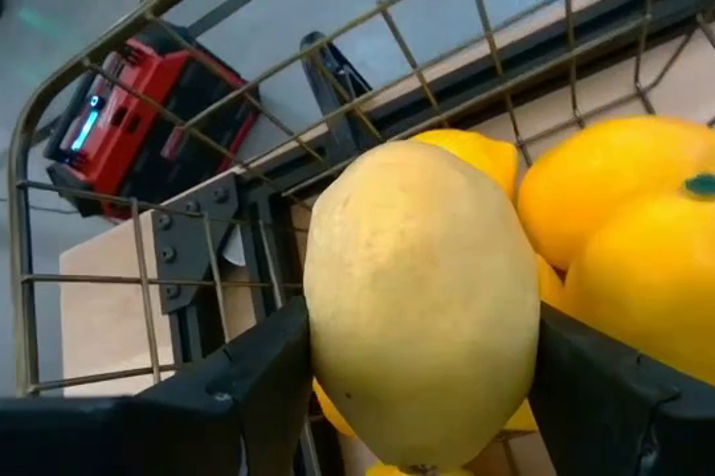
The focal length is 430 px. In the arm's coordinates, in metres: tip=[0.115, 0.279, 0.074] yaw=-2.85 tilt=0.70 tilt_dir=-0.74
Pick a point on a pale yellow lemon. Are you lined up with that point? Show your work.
Pale yellow lemon: at (423, 298)
Spot straight below the gripper: (419, 316)
Gap right in the image ≈ 0.011 m
Gap up in the image ≈ 0.001 m
Image right, in the arm's axes = (cos(yaw), sin(yaw)) = (cos(-2.85), sin(-2.85)) = (-0.958, -0.287)
Image up, in the arm's axes = (-sin(yaw), cos(yaw)) = (0.287, -0.958)
Move = gap right × image right + gap up × image up = 0.011 × (-0.958, -0.287) + 0.001 × (0.287, -0.958) = (-0.010, -0.004) m
Goal = tip + move = (0.115, 0.279) + (-0.010, -0.004) = (0.105, 0.275) m
Length of the move = √((-0.010)² + (-0.004)²) = 0.011 m
Lined up (within 0.02 m)? 0.011 < 0.02, so yes
